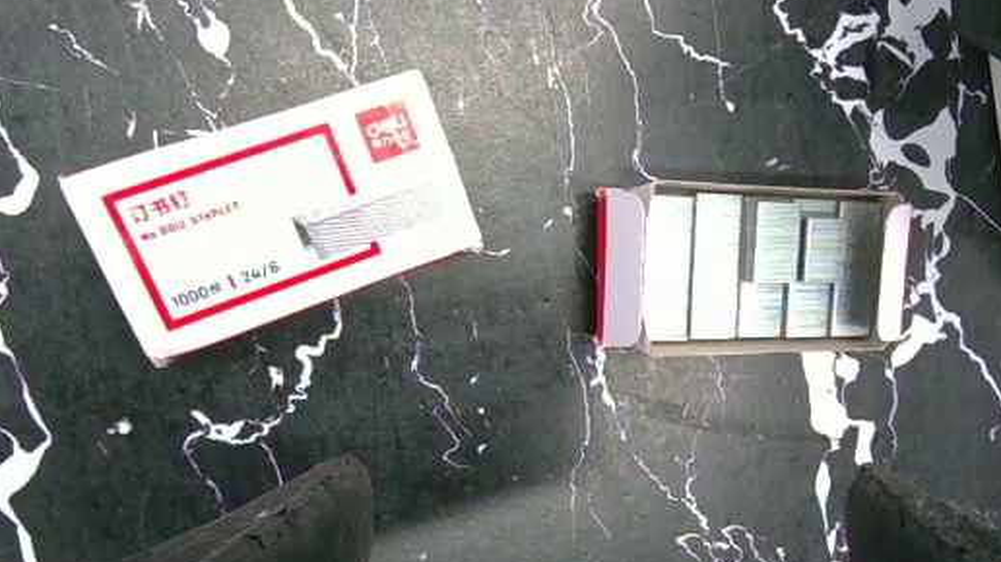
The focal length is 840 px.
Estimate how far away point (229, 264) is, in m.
0.160
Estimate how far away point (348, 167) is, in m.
0.163
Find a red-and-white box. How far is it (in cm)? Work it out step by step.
Position in the image: (260, 218)
Edge pixels: (106, 273), (449, 149)
Span in pixels = sqrt((449 - 106)^2 + (273 - 149)^2) = 365 px
True span: about 6.8 cm
Depth = focal length * true span / span in pixels = 840 * 6.8 / 365 = 15.6 cm
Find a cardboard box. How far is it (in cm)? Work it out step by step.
Position in the image: (631, 280)
Edge pixels: (752, 353), (754, 186)
Span in pixels = sqrt((754 - 752)^2 + (353 - 186)^2) = 167 px
True span: about 4.1 cm
Depth = focal length * true span / span in pixels = 840 * 4.1 / 167 = 20.6 cm
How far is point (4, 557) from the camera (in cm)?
17.1
